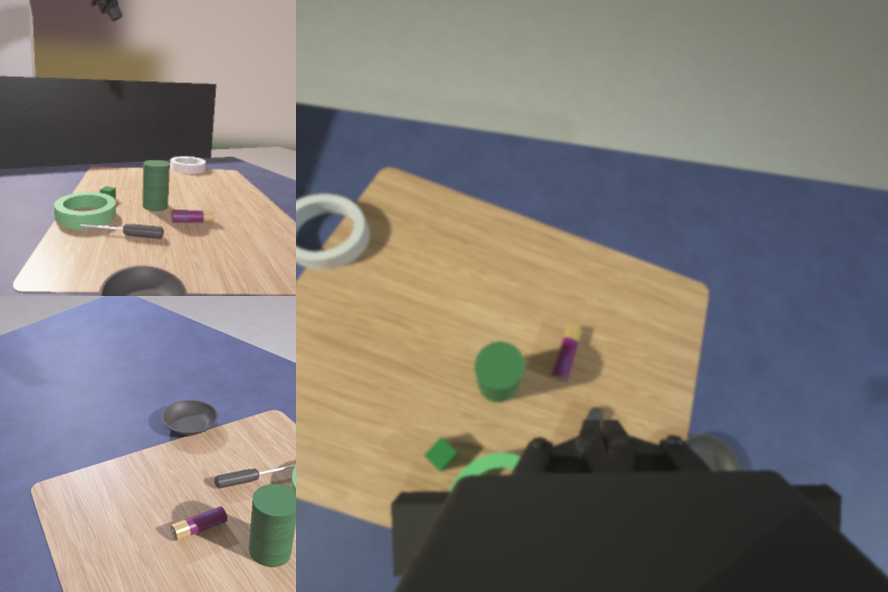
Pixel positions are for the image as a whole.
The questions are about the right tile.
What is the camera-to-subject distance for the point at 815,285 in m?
0.636

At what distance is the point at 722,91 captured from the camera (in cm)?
241.2

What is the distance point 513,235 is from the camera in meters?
0.539

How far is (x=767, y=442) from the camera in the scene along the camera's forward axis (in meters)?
0.498

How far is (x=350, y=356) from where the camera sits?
419 millimetres

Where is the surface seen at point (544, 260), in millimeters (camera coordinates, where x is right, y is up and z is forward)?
(-70, 51, 532)

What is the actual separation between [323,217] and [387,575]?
43.0cm

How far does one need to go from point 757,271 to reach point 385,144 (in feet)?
2.030

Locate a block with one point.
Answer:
[440, 453]

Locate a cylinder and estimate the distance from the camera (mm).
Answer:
[498, 370], 370 mm

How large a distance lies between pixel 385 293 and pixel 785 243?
637 mm

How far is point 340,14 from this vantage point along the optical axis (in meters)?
1.927

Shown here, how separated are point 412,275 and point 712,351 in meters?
0.425

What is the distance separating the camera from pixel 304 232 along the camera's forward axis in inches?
18.46

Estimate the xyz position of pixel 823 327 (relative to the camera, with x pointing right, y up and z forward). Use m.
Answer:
(0.366, -0.050, 0.602)

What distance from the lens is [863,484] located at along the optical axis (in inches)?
19.88

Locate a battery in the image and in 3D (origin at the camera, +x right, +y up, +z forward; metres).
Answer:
(566,353), at (-0.033, -0.073, 0.461)
